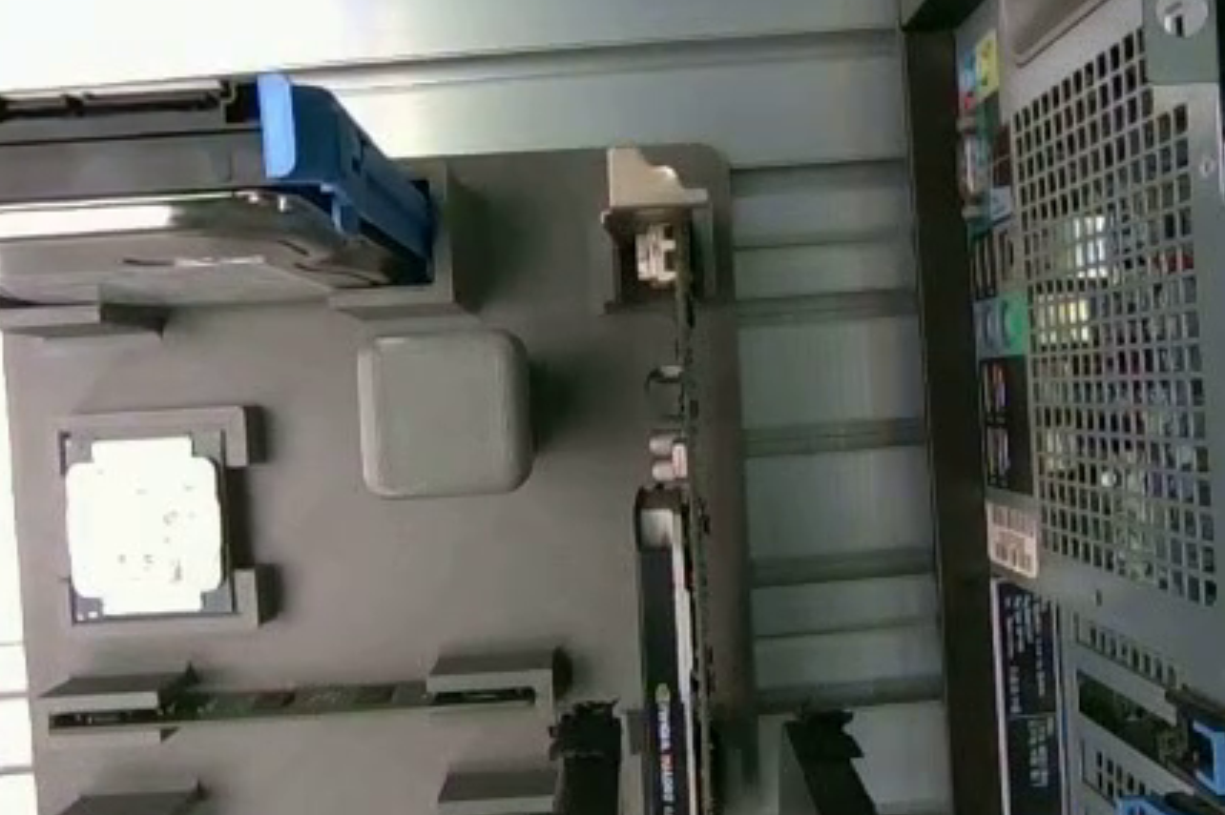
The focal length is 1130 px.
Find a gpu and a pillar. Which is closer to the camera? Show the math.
Gpu: at (674, 636), depth ≈ 26.3 cm
Pillar: at (447, 416), depth ≈ 19.8 cm
Comparison: 19.8 < 26.3
Closer to the camera: pillar
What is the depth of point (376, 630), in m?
0.339
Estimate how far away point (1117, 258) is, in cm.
23.2
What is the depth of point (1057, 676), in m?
0.322
